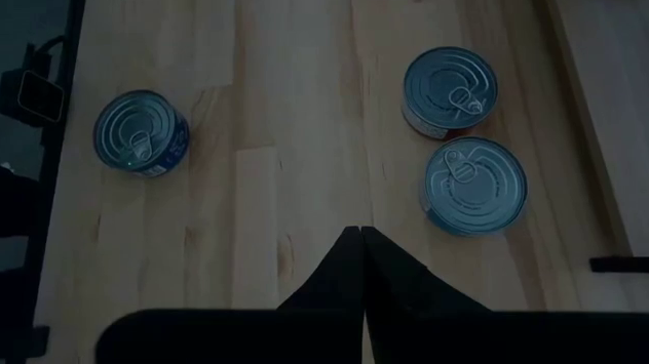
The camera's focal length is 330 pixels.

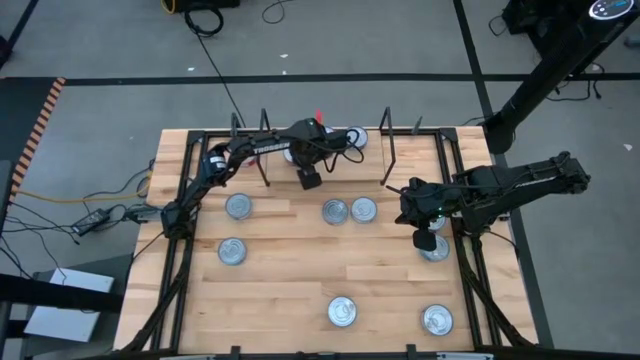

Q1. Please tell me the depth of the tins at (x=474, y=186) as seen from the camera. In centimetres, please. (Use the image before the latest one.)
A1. 28.0 centimeters

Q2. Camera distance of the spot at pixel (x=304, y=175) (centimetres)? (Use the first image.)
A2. 33.1 centimeters

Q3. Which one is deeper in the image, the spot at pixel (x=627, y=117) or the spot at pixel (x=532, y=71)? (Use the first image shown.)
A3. The spot at pixel (x=532, y=71)

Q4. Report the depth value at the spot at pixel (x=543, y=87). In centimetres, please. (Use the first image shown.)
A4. 33.2 centimeters

